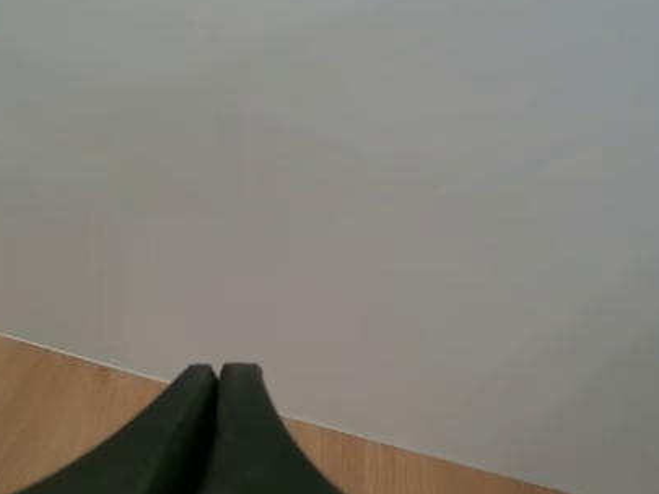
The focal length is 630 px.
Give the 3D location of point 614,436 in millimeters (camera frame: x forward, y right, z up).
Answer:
(506, 220, -146)

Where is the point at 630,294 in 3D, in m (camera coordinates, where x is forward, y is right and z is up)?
(0.454, 0.210, -0.033)

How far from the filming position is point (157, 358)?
489 millimetres

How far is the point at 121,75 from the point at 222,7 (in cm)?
8.0

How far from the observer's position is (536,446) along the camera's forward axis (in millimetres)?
512

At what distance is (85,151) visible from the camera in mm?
418

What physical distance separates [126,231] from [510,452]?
1.129 feet

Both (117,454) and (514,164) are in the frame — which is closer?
(117,454)

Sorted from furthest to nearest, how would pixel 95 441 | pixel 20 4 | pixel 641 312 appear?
pixel 641 312
pixel 95 441
pixel 20 4

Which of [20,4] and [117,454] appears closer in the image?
[117,454]

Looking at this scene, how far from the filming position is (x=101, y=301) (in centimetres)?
46.9

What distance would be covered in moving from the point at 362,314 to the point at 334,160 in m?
0.12

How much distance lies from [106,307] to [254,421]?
410mm

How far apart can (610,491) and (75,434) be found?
419 millimetres

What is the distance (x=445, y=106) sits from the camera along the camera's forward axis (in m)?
0.40

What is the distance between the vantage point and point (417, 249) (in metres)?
0.44

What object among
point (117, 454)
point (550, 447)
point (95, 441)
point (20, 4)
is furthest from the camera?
point (550, 447)

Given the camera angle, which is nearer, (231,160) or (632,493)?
(231,160)

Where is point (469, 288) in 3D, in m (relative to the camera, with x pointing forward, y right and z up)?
(0.455, 0.098, -0.029)

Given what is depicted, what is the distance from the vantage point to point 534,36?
38.0cm

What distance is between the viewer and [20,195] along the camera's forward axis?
434mm

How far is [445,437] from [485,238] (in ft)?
0.57

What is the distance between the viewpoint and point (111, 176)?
425 mm
